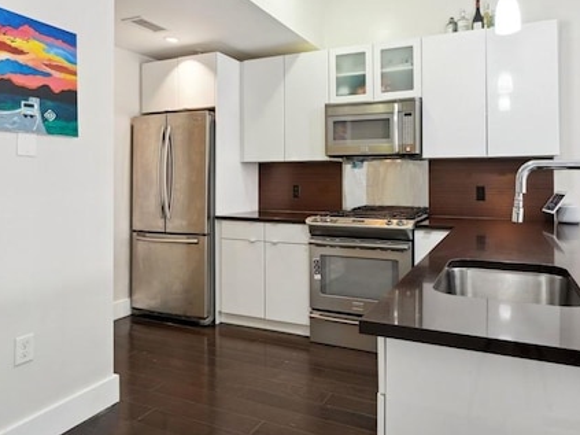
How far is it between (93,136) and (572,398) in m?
2.28

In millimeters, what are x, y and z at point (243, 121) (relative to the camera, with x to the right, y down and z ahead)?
(-405, -868, 3862)

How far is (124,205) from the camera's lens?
394 centimetres

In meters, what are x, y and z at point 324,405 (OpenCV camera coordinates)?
(0.19, 0.98, 2.30)

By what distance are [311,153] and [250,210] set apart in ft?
3.00

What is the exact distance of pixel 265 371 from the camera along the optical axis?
2.75m

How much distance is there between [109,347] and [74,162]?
0.99 metres

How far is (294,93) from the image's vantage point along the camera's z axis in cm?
357

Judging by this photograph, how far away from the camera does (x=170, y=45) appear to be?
3.65m

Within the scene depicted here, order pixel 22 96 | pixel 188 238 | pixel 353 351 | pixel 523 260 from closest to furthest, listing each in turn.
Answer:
pixel 523 260 < pixel 22 96 < pixel 353 351 < pixel 188 238

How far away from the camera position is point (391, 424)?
0.96 m

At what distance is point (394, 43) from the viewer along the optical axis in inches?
123

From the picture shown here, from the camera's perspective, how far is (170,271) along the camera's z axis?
3.74 meters

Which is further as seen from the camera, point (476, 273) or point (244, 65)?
point (244, 65)

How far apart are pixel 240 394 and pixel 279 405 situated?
25 cm

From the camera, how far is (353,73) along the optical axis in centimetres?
332

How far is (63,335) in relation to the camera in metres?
2.21

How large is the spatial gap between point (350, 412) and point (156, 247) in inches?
88.7

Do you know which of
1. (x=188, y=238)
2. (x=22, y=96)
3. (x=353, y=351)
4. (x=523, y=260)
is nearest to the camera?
(x=523, y=260)

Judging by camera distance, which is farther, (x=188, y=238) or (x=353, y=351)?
(x=188, y=238)

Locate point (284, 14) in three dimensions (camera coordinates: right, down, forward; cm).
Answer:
(-3, -149, 306)

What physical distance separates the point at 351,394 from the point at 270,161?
6.82 ft

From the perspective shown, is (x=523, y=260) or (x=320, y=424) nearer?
(x=523, y=260)
